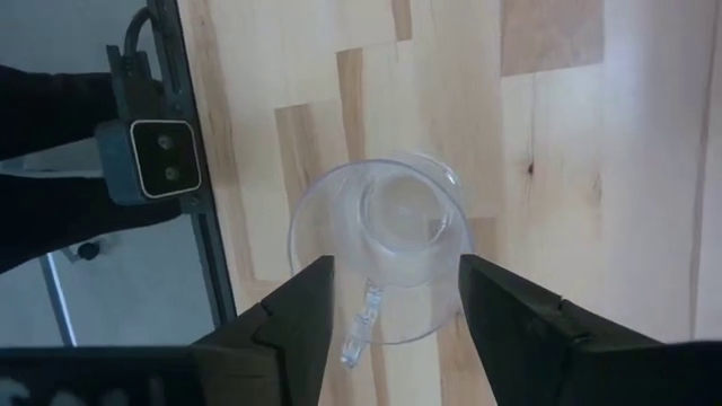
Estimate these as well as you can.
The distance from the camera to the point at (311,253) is 0.228 m.
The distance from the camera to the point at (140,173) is 0.194 m.
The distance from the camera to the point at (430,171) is 0.206 m.
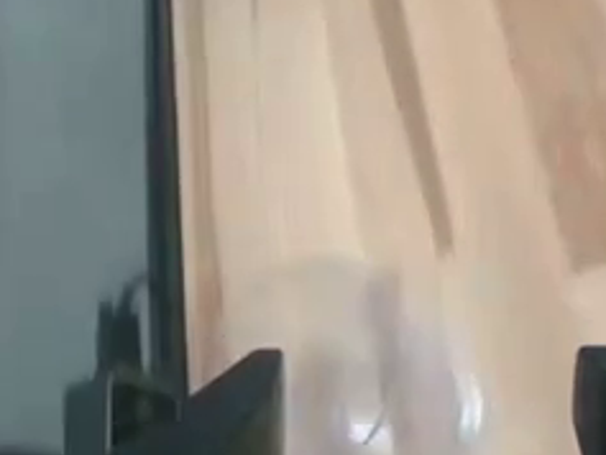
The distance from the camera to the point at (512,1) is 0.389 m.
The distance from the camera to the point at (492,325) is 0.332 m.
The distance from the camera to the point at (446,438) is 0.323 m.
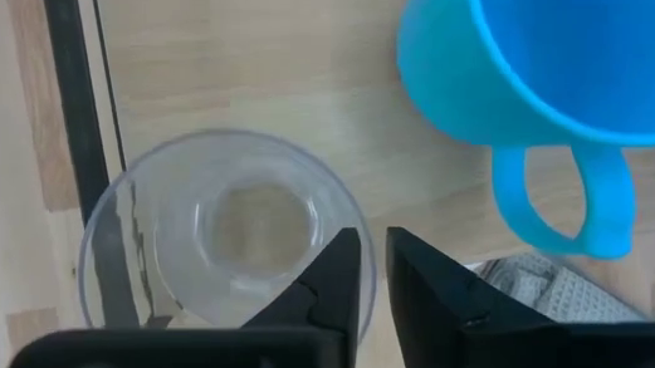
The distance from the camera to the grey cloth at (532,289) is 0.327 m.
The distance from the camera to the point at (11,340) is 0.322 m.
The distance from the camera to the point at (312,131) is 0.181 m.
